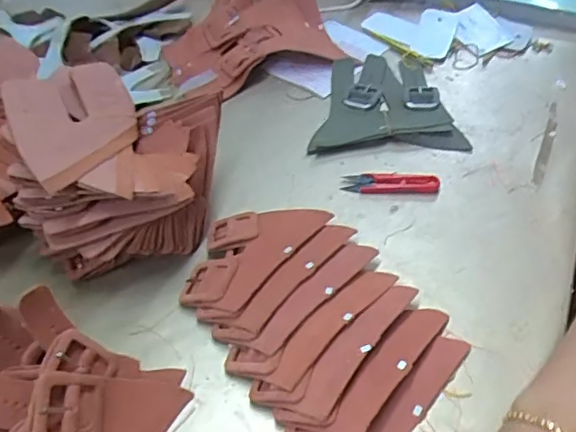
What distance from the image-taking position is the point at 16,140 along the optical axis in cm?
45.1

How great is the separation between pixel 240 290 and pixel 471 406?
20.6 centimetres

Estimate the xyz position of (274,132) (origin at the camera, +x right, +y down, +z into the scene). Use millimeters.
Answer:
(-16, -100, 663)

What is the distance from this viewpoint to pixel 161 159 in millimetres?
505

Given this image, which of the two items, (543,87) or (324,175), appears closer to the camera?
(324,175)

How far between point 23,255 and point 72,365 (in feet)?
0.596

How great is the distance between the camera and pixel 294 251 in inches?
19.81

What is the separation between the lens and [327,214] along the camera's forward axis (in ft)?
1.795

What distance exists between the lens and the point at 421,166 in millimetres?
600

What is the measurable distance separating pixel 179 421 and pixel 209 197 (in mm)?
218

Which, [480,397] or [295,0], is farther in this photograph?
[295,0]

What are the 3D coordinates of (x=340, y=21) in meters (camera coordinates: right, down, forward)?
(0.076, -0.281, 0.800)

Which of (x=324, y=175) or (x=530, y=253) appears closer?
(x=530, y=253)

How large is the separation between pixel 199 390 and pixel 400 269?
8.17 inches

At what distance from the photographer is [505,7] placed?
783 millimetres

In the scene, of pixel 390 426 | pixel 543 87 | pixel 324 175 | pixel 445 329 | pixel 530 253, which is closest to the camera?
pixel 390 426

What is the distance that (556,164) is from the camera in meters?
0.592

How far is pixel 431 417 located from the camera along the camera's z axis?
0.421 m

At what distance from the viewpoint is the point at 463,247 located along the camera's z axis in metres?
0.529

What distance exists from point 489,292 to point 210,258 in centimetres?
25.6

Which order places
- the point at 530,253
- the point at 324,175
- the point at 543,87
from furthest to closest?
the point at 543,87, the point at 324,175, the point at 530,253

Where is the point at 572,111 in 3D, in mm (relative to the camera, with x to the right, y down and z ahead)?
(336, -124, 644)

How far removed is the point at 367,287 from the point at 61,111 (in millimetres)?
307
